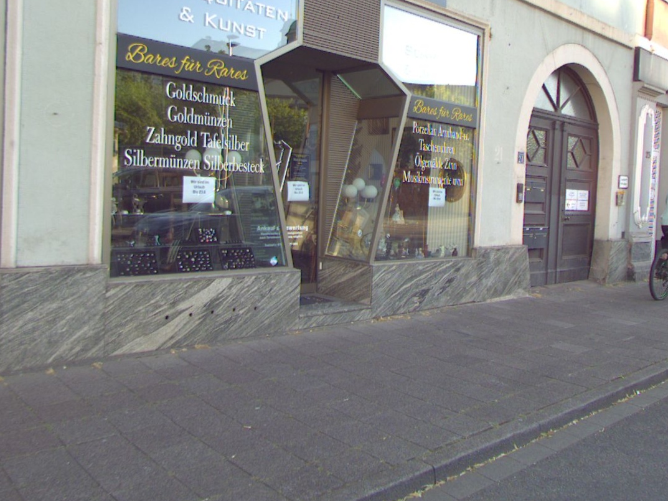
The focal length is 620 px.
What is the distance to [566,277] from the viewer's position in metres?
9.69

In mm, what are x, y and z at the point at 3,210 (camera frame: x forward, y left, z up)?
(4090, 2197, 263)

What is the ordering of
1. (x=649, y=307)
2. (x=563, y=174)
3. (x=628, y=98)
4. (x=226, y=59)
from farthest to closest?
(x=628, y=98) > (x=563, y=174) > (x=649, y=307) > (x=226, y=59)

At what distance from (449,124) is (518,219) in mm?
1623

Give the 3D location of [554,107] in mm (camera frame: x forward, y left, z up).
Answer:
(9116, -3289, 2050)

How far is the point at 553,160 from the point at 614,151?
1603mm

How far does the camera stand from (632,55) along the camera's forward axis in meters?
10.0

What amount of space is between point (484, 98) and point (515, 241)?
1911 mm

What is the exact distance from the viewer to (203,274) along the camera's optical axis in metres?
5.06

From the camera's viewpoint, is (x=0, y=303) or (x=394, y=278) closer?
(x=0, y=303)

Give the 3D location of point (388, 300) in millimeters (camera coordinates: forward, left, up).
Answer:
(6535, -569, -494)

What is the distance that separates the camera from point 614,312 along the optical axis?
7.49 m

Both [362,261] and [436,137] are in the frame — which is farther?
[436,137]

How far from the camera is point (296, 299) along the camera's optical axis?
634cm

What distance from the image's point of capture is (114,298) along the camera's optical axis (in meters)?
4.58

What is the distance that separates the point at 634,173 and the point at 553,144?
7.12 ft

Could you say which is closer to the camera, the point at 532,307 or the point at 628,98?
the point at 532,307

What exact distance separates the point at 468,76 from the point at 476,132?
72 cm

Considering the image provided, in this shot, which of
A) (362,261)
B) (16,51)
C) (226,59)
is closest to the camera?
(16,51)

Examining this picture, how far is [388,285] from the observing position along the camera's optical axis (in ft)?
21.4

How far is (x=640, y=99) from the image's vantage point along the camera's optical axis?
1029 centimetres

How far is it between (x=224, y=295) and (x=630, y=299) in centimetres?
594

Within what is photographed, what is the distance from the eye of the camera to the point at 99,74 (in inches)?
174
